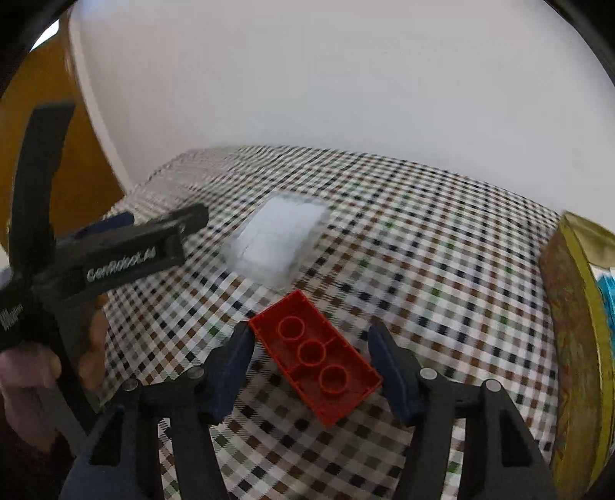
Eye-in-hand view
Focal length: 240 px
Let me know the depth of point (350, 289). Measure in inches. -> 5.9 in
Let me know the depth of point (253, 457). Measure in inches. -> 3.4 in
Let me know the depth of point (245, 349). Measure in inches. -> 3.7 in
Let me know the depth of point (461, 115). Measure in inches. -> 7.4 in
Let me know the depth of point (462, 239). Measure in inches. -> 6.4 in
